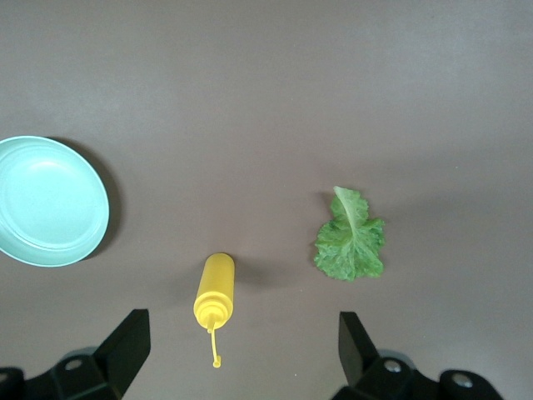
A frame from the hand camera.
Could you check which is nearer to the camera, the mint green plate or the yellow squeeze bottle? The yellow squeeze bottle
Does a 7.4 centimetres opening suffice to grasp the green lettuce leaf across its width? No
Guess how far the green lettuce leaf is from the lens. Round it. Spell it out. Fifty centimetres
